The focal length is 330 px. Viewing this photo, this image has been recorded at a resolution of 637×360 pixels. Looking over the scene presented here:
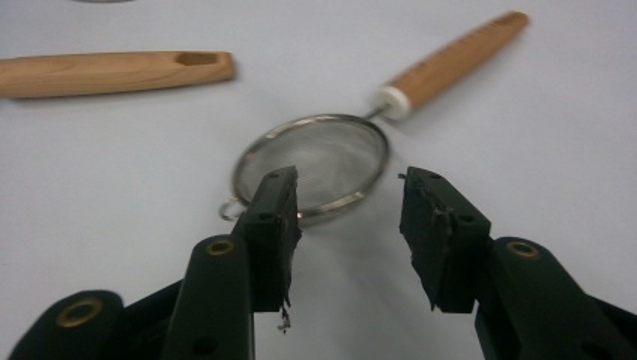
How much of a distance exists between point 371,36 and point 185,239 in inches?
6.38

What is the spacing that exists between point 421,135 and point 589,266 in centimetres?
10.3

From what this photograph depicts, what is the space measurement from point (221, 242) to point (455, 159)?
145 millimetres

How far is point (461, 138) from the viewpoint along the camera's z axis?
0.18m

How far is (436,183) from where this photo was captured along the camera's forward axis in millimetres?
91

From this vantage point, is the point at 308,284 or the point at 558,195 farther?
the point at 558,195

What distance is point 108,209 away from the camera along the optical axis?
157 mm

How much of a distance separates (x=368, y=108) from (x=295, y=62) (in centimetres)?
5.3

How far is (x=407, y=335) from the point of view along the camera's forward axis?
0.468 feet

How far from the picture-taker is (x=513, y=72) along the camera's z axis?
201mm

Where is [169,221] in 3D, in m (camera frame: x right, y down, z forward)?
(-0.072, 0.020, 0.157)

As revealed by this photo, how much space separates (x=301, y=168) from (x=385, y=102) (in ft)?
0.18

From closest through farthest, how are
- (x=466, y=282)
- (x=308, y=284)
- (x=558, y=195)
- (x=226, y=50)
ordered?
(x=466, y=282)
(x=308, y=284)
(x=558, y=195)
(x=226, y=50)

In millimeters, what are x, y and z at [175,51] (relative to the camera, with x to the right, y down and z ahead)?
(-77, -69, 176)

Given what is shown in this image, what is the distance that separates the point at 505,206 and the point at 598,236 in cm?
4.8

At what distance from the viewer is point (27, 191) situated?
15.9cm

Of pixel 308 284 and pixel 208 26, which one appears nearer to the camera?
pixel 308 284

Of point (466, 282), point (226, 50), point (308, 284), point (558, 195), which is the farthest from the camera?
point (226, 50)

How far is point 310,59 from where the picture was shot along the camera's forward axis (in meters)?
0.20

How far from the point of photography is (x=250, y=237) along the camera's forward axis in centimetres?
7.3

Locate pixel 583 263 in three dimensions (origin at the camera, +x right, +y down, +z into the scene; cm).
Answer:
(13.0, 4.1, 15.8)

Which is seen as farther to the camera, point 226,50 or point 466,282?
point 226,50

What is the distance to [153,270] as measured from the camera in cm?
14.8
